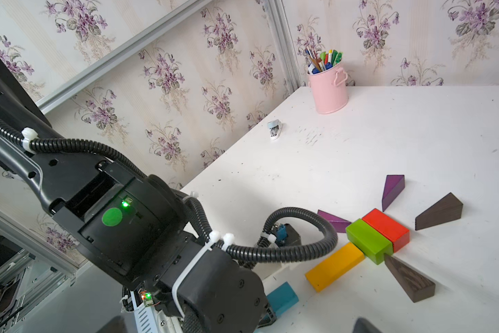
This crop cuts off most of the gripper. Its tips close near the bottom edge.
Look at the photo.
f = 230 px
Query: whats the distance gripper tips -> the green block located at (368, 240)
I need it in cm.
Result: 32.3
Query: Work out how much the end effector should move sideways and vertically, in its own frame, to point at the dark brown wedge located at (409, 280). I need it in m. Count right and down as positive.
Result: (0.223, 0.130)
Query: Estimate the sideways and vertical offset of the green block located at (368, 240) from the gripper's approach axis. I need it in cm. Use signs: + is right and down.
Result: (20.0, 11.8)
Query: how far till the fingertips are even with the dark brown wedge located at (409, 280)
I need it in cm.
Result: 16.0
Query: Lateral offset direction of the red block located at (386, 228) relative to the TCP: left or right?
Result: right
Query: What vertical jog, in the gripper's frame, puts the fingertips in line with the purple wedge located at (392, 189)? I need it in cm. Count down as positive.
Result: 7.2
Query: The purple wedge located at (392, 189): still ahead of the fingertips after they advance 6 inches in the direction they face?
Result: Yes.
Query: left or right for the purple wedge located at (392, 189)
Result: right
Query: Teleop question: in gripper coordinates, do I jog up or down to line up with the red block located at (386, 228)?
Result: down
